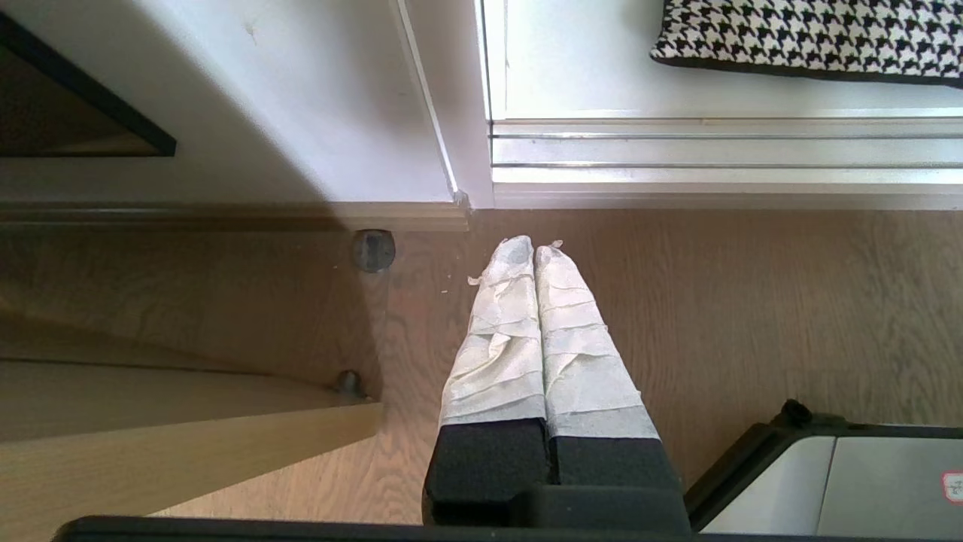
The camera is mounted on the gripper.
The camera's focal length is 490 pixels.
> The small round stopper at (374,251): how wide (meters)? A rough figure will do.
0.06 meters.
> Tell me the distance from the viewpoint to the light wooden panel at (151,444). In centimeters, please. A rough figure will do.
22 centimeters.
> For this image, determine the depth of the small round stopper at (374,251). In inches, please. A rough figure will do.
27 inches.
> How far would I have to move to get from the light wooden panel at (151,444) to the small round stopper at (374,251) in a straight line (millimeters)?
473 millimeters.
